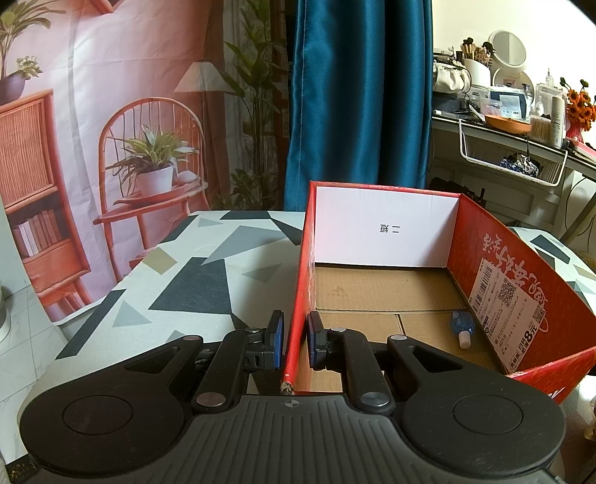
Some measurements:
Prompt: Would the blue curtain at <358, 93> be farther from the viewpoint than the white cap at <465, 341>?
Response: Yes

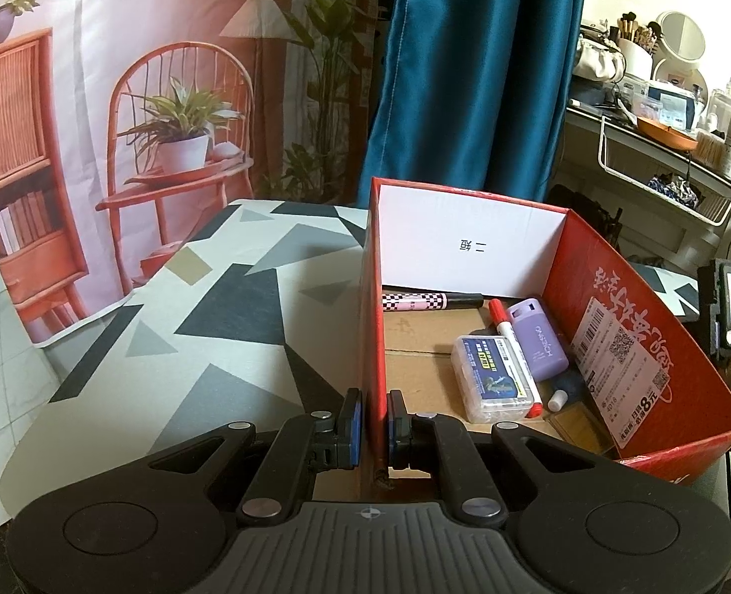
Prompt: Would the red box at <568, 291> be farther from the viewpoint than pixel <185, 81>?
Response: No

